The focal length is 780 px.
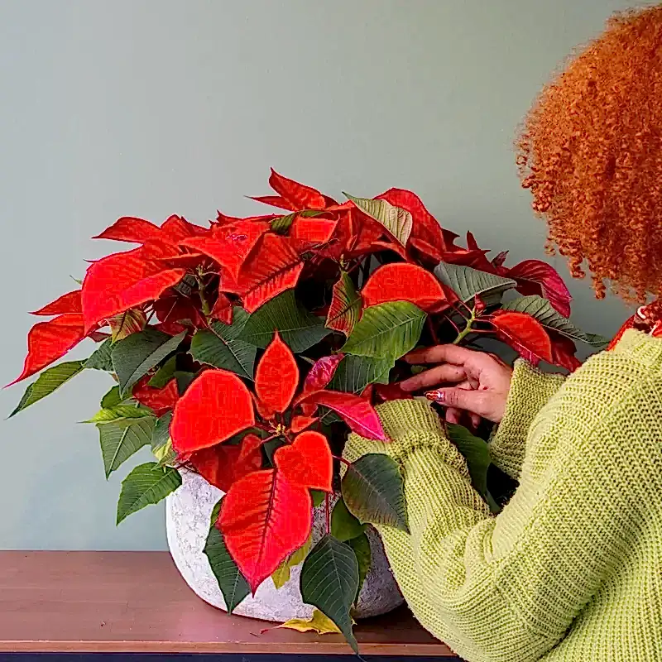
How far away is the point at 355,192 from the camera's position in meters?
1.07

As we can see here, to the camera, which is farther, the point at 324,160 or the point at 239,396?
the point at 324,160

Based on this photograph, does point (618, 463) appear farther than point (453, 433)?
No

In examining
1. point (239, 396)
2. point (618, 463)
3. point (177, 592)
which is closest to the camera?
point (618, 463)

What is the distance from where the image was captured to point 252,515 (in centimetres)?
68

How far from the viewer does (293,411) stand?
0.74 meters

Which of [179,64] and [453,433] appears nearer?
[453,433]

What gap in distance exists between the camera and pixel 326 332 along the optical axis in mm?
761

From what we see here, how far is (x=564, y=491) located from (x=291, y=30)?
2.37ft

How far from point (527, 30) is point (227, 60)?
405mm

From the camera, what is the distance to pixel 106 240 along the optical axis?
107 centimetres

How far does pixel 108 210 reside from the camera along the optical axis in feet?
3.48

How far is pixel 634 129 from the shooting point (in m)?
0.64

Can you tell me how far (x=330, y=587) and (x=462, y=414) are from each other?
9.5 inches

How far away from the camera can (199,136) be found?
1053 mm

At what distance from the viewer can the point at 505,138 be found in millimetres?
1070

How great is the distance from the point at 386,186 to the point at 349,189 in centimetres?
5

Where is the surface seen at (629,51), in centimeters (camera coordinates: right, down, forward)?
(25, -24, 66)

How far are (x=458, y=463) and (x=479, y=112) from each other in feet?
1.79

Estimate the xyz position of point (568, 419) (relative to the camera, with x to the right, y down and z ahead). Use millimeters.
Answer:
(184, 68, 606)

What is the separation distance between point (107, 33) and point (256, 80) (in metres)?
0.20

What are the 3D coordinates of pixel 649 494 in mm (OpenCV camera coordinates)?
(235, 121, 579)

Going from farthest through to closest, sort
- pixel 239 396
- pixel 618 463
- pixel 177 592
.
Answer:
1. pixel 177 592
2. pixel 239 396
3. pixel 618 463
